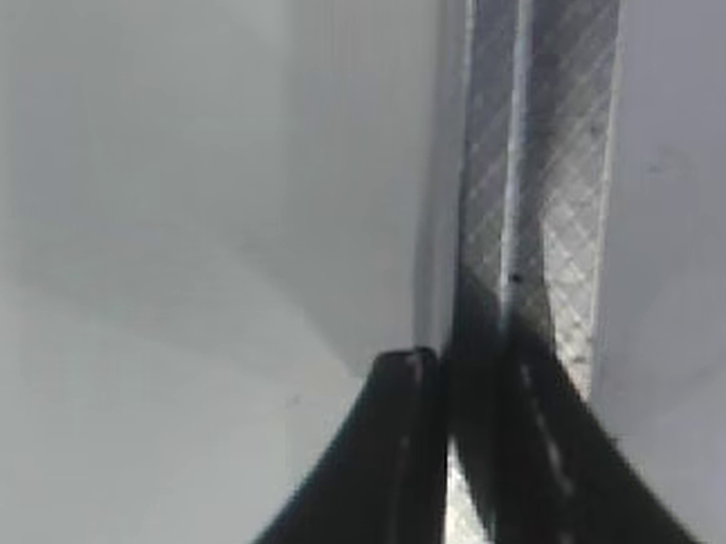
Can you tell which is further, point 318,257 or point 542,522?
point 318,257

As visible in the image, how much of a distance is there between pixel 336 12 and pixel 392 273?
3.2cm

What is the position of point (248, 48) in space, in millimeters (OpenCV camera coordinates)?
(-12, -24, 119)

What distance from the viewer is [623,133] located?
4.82 inches

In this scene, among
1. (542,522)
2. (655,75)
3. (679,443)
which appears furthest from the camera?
(679,443)

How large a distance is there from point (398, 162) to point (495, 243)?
1.5 cm

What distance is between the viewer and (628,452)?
14.2 centimetres

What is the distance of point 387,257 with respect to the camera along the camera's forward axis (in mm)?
131

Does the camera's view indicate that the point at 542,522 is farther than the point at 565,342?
No

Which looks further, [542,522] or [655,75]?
[655,75]

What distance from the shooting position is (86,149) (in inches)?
4.82

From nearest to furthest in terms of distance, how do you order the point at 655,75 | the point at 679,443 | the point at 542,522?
the point at 542,522 < the point at 655,75 < the point at 679,443

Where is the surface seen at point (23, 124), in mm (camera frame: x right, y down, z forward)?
(-36, -16, 121)

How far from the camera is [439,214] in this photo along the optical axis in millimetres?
129

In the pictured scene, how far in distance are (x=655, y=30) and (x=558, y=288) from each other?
3.2 cm

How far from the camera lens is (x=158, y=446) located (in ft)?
0.457

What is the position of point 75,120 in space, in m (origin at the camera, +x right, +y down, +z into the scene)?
(-0.031, -0.016, 0.121)

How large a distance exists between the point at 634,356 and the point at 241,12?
0.063m

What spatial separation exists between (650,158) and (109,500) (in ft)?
0.253

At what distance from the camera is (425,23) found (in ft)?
0.389

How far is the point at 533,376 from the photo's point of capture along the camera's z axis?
0.109 m

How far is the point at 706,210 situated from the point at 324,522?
65 mm

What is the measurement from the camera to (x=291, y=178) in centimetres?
12.6
